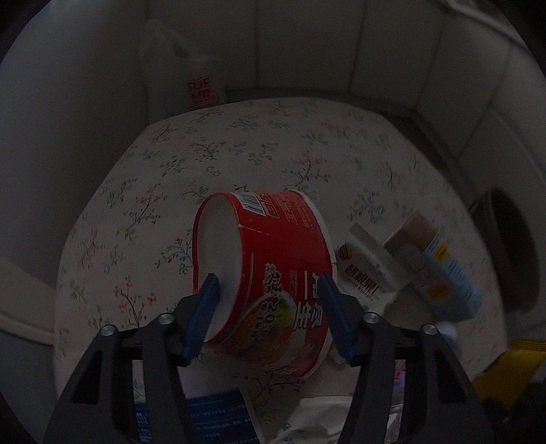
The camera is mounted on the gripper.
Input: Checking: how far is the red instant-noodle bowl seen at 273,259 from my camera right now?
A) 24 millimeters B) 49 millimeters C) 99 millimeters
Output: C) 99 millimeters
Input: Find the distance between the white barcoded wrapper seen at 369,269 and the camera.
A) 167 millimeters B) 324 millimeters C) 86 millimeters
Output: A) 167 millimeters
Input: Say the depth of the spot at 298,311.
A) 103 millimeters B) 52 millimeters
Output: A) 103 millimeters
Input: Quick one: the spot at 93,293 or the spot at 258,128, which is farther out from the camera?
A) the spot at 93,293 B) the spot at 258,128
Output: B) the spot at 258,128
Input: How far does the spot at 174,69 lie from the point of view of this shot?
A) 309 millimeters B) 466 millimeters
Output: B) 466 millimeters
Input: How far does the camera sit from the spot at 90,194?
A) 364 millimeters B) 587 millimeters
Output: A) 364 millimeters
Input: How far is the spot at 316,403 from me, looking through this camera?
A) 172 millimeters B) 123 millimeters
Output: B) 123 millimeters
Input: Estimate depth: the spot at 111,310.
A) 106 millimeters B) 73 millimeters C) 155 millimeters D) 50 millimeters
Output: C) 155 millimeters
